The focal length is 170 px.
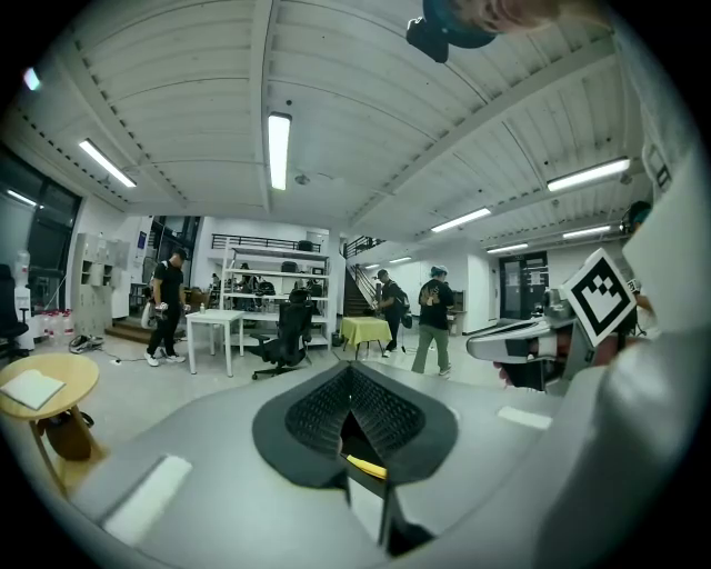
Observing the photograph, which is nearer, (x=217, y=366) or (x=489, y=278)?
(x=217, y=366)

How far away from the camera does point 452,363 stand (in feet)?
8.012

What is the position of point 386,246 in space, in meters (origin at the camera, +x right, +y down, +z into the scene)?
(1.275, -1.283, 5.871)

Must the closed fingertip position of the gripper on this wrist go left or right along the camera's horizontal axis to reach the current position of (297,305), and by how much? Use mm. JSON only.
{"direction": "left", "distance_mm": 569}

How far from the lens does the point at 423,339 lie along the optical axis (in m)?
2.016

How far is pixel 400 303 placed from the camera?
306.4 cm

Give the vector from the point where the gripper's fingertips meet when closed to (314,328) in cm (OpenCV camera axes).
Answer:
(-81.8, 101.1, 358.7)

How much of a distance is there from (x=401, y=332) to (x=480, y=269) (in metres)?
3.224

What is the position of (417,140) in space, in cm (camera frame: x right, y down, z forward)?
(78.1, -165.9, 154.4)

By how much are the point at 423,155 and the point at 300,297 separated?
7.529ft

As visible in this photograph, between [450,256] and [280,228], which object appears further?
[280,228]

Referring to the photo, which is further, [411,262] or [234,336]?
[411,262]

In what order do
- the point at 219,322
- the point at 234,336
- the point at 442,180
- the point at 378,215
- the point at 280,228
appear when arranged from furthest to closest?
the point at 280,228 → the point at 378,215 → the point at 234,336 → the point at 442,180 → the point at 219,322

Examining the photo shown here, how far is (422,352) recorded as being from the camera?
2004mm

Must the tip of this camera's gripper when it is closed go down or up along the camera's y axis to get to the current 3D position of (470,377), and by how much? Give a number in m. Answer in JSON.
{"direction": "down", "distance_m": 1.333}

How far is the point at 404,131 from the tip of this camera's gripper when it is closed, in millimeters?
2267

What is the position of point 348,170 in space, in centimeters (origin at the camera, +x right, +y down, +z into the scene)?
(-3.3, -164.9, 221.6)

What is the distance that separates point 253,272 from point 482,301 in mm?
6210

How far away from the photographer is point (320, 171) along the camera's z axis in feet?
7.335

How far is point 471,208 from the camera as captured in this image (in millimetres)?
2823

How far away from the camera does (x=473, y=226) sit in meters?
3.570

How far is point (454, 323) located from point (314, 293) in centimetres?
389.8

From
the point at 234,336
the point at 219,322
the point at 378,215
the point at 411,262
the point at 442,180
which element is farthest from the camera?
the point at 411,262

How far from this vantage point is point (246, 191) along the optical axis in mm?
2620

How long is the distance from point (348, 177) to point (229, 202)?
2.619 meters

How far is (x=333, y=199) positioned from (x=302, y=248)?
1.123 meters

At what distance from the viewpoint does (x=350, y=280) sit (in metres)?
6.323
